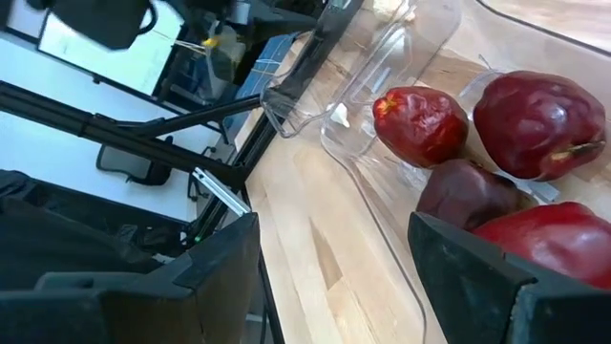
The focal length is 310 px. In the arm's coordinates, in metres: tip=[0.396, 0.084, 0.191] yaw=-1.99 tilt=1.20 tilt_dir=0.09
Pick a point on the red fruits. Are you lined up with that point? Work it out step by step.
Red fruits: at (419, 124)
Spot straight below the gripper: (552, 298)
Gap right in the picture ≈ -0.024 m
Gap up in the picture ≈ 0.133 m
Picture right, in the arm's axes = (cos(yaw), sin(yaw)) = (cos(-1.99), sin(-1.99)) = (-0.407, -0.913)
Picture up, in the arm's axes = (-sin(yaw), cos(yaw)) = (0.913, -0.407)
Move = gap right × picture right + gap up × picture up = -0.024 × (-0.407, -0.913) + 0.133 × (0.913, -0.407) = (0.131, -0.032) m
New position = tip + move = (0.396, 0.084) + (0.131, -0.032) = (0.527, 0.052) m
Length of the move = √(0.131² + (-0.032)²) = 0.135 m
Lined up (within 0.02 m)? 0.135 ≥ 0.02, so no
